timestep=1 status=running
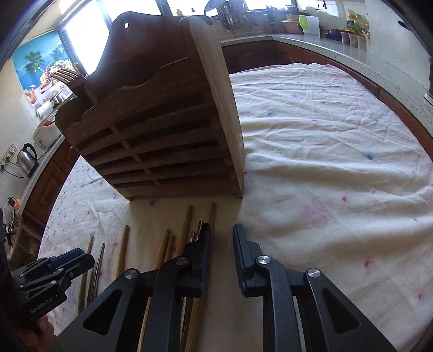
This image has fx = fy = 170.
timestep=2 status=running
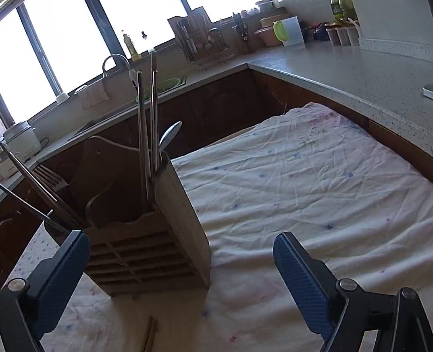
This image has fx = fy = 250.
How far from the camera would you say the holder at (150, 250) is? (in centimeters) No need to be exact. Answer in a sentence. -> The range from the camera to the holder at (150, 250) is 23 centimetres.
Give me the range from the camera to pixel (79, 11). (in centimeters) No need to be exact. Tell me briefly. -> Measured from the camera, pixel (79, 11) is 149 centimetres away.
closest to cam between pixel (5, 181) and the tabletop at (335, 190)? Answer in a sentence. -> Between the tabletop at (335, 190) and pixel (5, 181), the nearer to the camera turns out to be the tabletop at (335, 190).
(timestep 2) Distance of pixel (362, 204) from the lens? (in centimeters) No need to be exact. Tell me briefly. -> The image puts pixel (362, 204) at a depth of 27 centimetres.
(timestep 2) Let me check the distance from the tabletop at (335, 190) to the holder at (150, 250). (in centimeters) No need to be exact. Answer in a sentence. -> The actual distance between the tabletop at (335, 190) and the holder at (150, 250) is close to 24 centimetres.
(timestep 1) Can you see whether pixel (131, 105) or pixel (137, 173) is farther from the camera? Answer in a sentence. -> Of pixel (131, 105) and pixel (137, 173), the one sitting further away is pixel (137, 173).
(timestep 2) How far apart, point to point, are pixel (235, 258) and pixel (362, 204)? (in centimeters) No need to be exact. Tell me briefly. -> The estimated distance from pixel (362, 204) to pixel (235, 258) is 17 centimetres.
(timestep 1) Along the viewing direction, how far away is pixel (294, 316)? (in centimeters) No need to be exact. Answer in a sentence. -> Relative to the camera, pixel (294, 316) sits at a depth of 4 centimetres.
